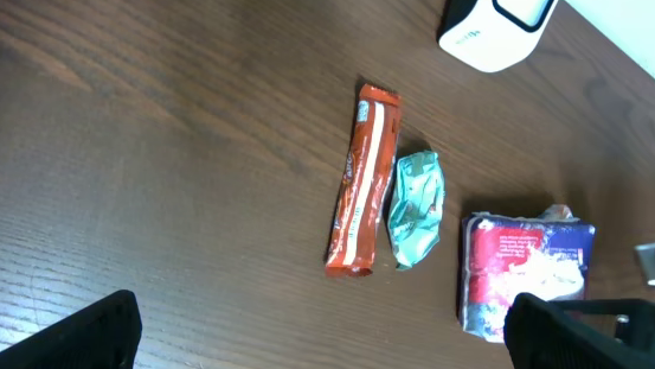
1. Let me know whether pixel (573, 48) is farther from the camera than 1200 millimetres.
No.
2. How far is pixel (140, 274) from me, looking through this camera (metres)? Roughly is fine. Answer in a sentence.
The camera sees pixel (140, 274) at a depth of 0.29 metres.
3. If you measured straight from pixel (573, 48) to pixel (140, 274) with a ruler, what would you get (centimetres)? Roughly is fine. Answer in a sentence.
The Euclidean distance from pixel (573, 48) to pixel (140, 274) measures 58 centimetres.
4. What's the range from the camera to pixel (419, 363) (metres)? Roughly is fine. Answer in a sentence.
From where the picture was taken, pixel (419, 363) is about 0.40 metres away.
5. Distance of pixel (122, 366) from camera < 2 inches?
No.
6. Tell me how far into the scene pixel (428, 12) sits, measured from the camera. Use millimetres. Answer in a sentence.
Seen from the camera, pixel (428, 12) lies at a depth of 402 millimetres.
